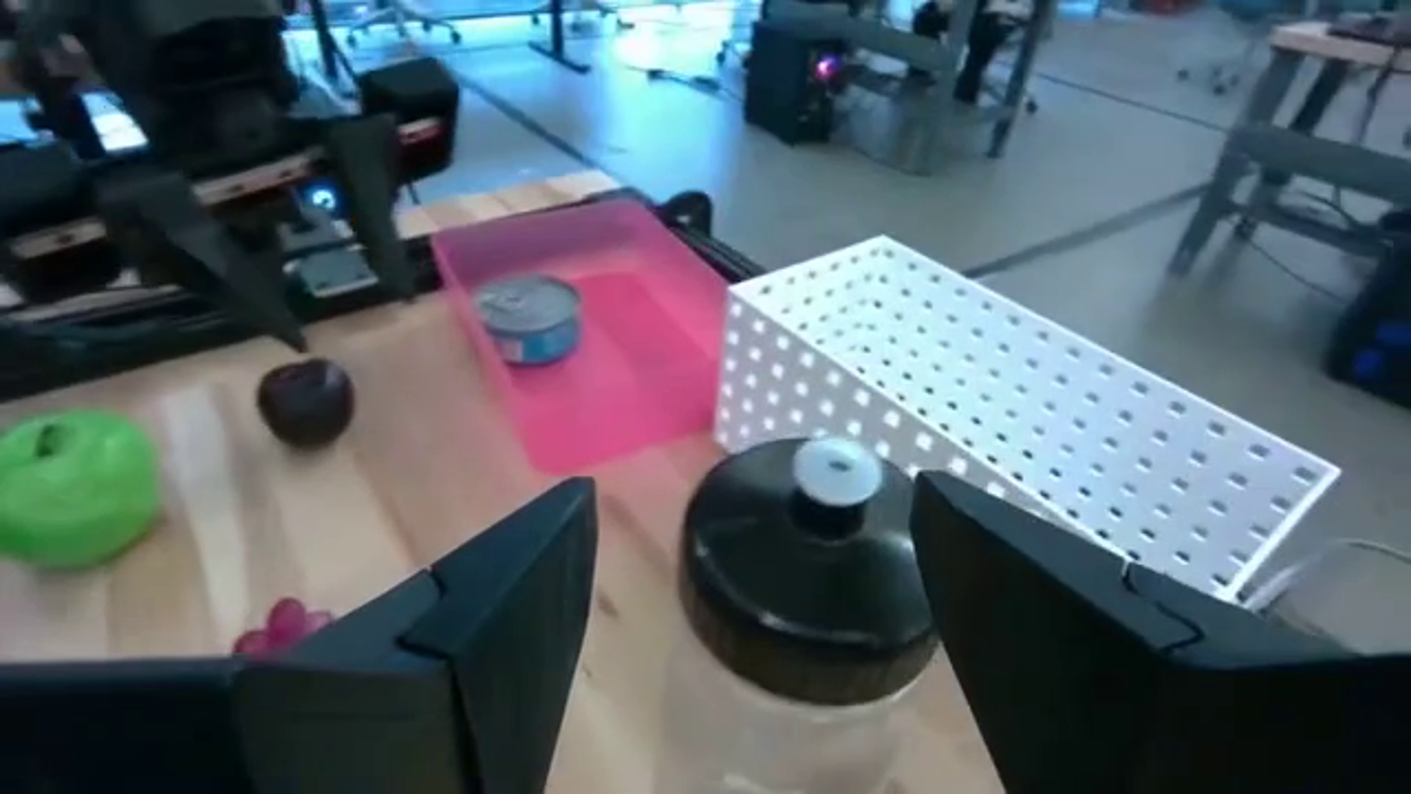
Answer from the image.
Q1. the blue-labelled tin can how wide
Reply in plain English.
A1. Probably around 69 mm.

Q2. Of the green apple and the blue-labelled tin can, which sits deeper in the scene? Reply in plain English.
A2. It's the blue-labelled tin can.

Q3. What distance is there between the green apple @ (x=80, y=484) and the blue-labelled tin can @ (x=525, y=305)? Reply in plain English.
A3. Roughly 293 mm.

